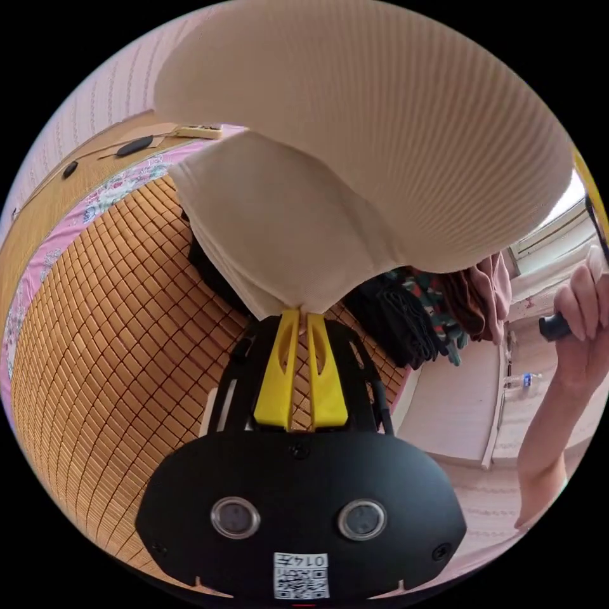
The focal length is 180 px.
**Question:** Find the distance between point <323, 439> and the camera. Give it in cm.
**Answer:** Roughly 4.9 centimeters from the viewpoint.

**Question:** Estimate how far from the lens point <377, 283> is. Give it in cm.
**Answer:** Somewhere near 33.0 centimeters.

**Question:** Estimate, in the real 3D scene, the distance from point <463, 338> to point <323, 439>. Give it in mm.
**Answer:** About 389 millimeters apart.

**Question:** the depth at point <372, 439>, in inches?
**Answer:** That's 1.9 inches.

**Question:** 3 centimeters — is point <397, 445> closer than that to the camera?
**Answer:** No

